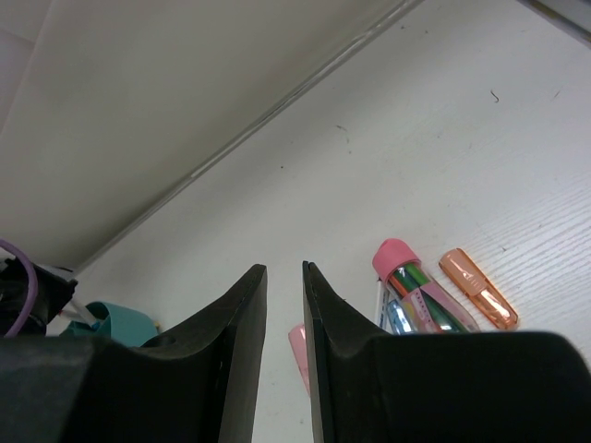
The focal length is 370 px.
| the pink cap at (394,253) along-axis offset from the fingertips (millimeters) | 125 |
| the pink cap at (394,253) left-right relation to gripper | right |
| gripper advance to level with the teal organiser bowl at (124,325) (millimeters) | 133 |
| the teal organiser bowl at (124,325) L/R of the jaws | left |
